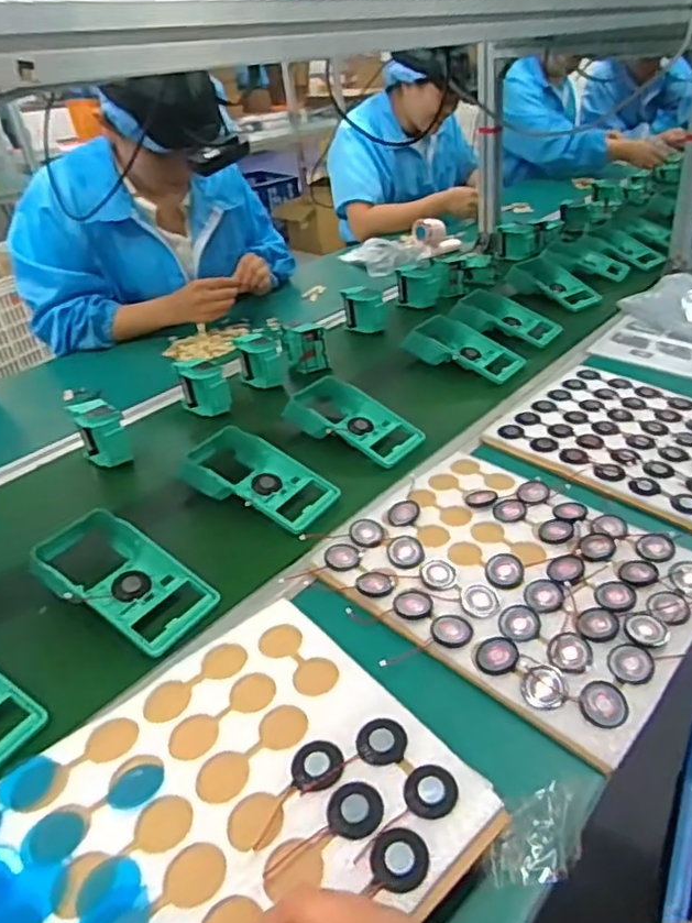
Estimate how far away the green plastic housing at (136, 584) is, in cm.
60.0
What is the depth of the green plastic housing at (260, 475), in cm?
73.9
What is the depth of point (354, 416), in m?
0.816
